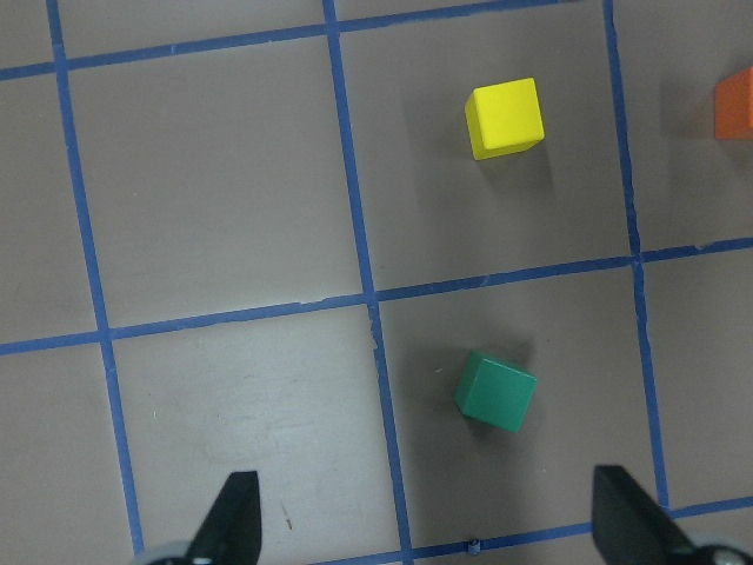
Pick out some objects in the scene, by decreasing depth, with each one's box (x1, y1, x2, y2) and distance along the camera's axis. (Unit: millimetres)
- green cube: [454, 351, 537, 432]; 441 mm
- yellow cube: [465, 78, 545, 160]; 436 mm

